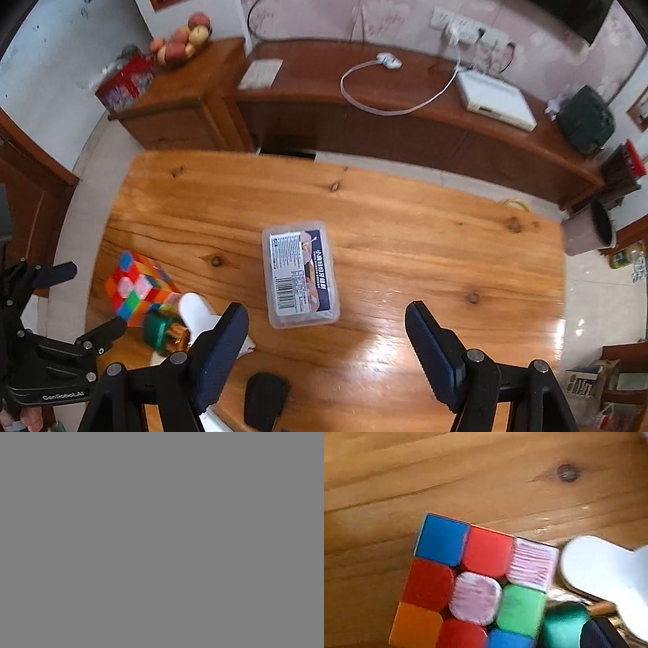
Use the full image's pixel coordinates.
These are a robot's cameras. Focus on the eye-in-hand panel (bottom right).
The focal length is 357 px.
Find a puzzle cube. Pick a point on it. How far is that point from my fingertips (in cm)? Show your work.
Where the fingertips would meet: pixel (443, 616), depth ≈ 13.1 cm
Puzzle cube: pixel (476, 593), depth ≈ 13.0 cm
Forward = object depth - fingertip depth = 13.0 - 13.1 = -0.1 cm
Right of the fingertips ≈ 1.2 cm
Down from the fingertips ≈ -0.9 cm
Distance = √(forward² + right² + down²) = √((-0.1)² + 1.2² + (-0.9)²) = 1.5 cm
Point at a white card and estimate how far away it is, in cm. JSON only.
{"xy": [640, 593], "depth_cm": 15.8}
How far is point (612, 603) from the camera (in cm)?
16.0
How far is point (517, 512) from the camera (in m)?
0.19
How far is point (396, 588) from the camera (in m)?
0.19
